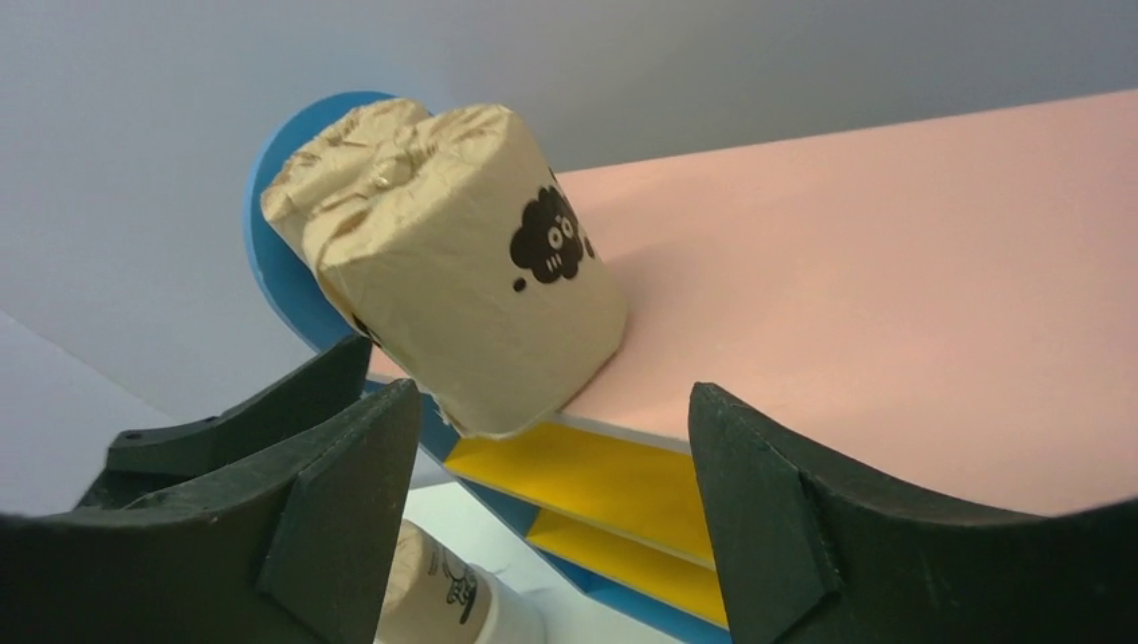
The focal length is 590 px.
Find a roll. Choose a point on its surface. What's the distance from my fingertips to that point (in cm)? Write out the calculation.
Where the fingertips would meet: pixel (552, 392), depth ≈ 14.9 cm
Roll: pixel (444, 244), depth ≈ 21.2 cm
Forward = object depth - fingertip depth = 21.2 - 14.9 = 6.3 cm
Right of the fingertips ≈ -4.0 cm
Down from the fingertips ≈ -4.6 cm
Distance = √(forward² + right² + down²) = √(6.3² + (-4.0)² + (-4.6)²) = 8.8 cm
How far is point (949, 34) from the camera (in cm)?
39.4
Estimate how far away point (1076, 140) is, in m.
0.231
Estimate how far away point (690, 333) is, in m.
0.260
